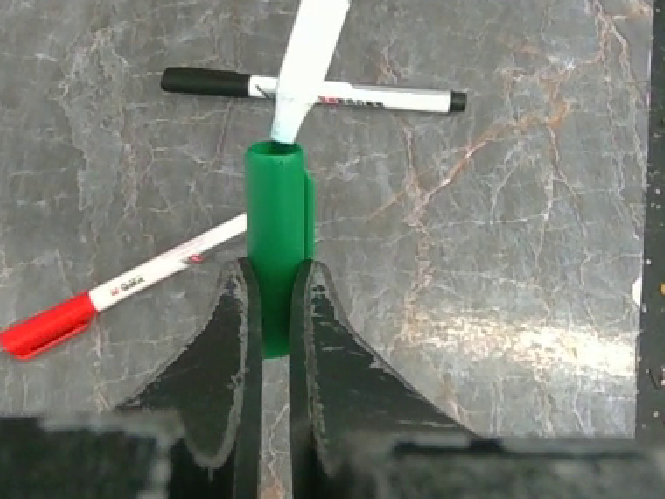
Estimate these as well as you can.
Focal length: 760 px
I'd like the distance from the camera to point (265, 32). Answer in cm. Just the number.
36.6
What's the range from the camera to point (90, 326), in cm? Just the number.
32.4
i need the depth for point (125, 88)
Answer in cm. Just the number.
35.8
